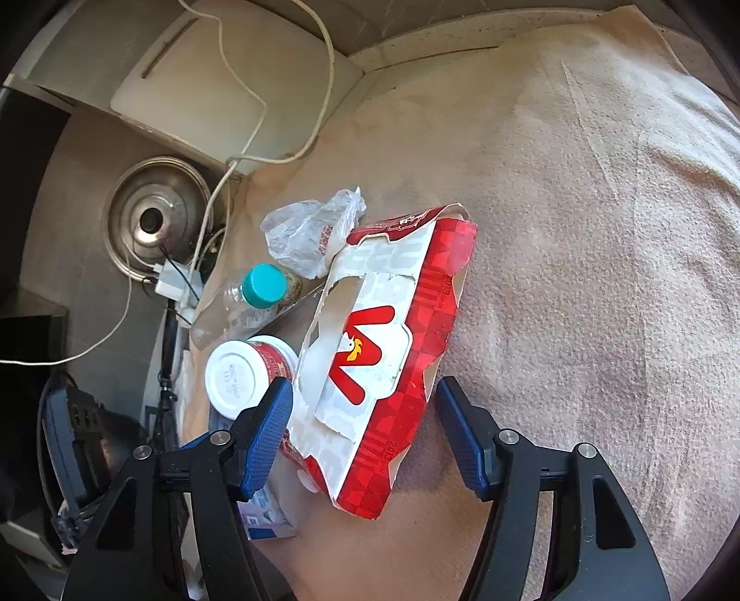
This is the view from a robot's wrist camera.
How much is the distance from point column 321, row 401 to the steel pot lid at column 154, row 217? Tell me briefly.
Answer:
Around 0.628 meters.
For this image, determine the depth of the steel pot lid at column 154, row 217. Tell me briefly.
Answer:
Roughly 0.484 meters.
If I'm looking through this camera, how far away is point column 223, row 127? Answer in a sentence.
Answer:
I'd estimate 0.323 meters.
Compute the depth of the white cutting board at column 208, row 88 in camera coordinates. Answer in a sentence.
Answer:
The white cutting board at column 208, row 88 sits about 0.281 meters away.
How far is point column 582, row 205 from where the picture was taken? Tell me briefly.
Answer:
Roughly 0.098 meters from the viewpoint.
Depth reading at point column 548, row 315? Tell me briefly.
Answer:
0.100 meters from the camera.
What's the depth to point column 416, row 199? Tell me briefly.
Answer:
0.185 meters, roughly.
Can you tell how far point column 214, row 456 is from the camera? Tell me briefly.
Answer:
0.065 meters, roughly.
